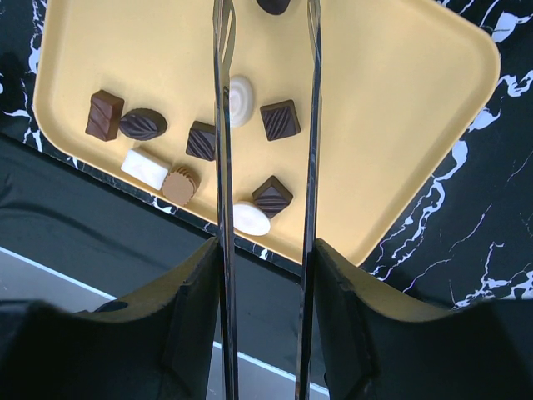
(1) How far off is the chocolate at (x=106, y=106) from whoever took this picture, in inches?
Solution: approximately 9.9in
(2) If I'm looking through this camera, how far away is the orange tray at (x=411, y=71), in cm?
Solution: approximately 23.3cm
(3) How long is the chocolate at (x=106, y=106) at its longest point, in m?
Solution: approximately 0.037m
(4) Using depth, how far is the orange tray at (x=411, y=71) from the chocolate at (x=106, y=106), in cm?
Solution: approximately 23.1cm
